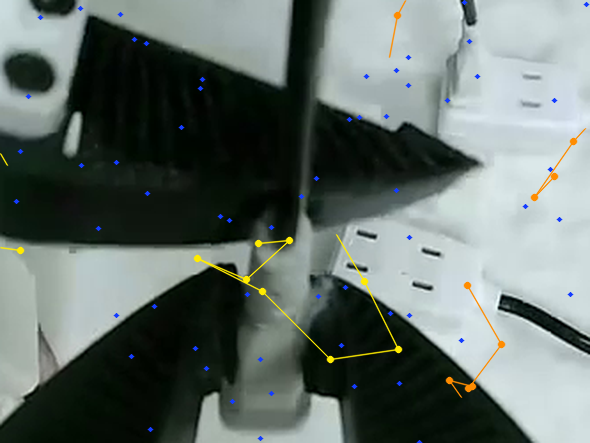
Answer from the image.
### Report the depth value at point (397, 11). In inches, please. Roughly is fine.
13 inches or so.

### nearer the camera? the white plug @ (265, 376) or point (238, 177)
Point (238, 177), by the look of it.

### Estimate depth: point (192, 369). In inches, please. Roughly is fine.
4 inches, roughly.

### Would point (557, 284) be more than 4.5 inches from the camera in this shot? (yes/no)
yes

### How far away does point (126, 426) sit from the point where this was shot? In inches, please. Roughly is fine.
About 4 inches.

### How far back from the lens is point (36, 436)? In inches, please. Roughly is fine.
Maybe 4 inches.

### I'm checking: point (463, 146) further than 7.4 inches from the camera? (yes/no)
yes

